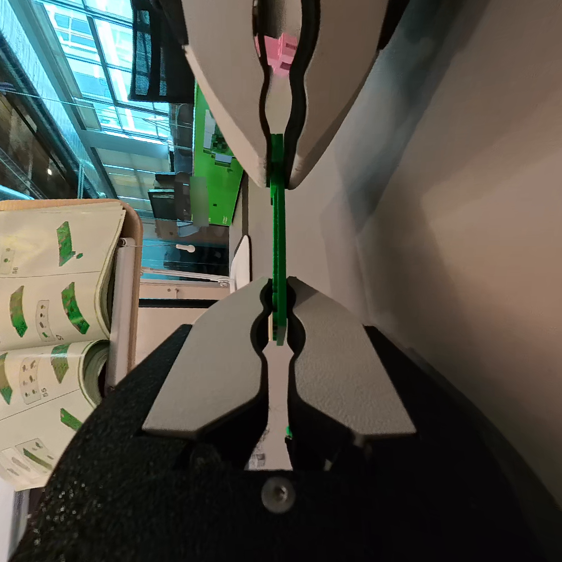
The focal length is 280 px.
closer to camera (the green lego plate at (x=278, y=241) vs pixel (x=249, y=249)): green lego plate at (x=278, y=241)
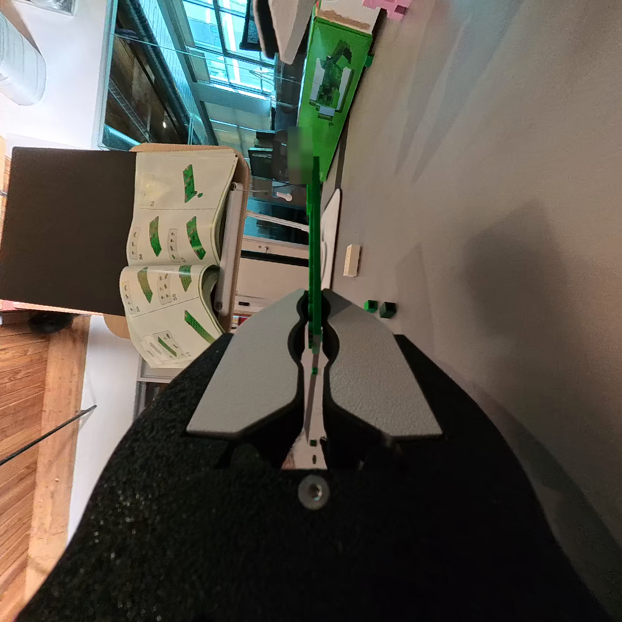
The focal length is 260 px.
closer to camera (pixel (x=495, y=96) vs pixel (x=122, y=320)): pixel (x=495, y=96)
